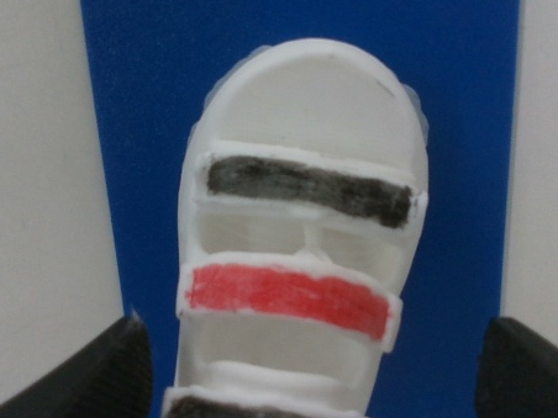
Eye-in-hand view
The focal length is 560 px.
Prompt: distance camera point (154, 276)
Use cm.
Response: Its depth is about 16.2 cm.

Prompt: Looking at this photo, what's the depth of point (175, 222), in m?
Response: The depth is 0.156 m.

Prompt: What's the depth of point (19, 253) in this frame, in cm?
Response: Roughly 16.2 cm.

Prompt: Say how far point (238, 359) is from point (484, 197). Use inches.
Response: It's about 3.3 in.

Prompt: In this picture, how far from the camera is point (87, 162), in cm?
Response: Point (87, 162) sits about 15.3 cm away.

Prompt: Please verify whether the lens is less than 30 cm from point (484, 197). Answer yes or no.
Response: yes

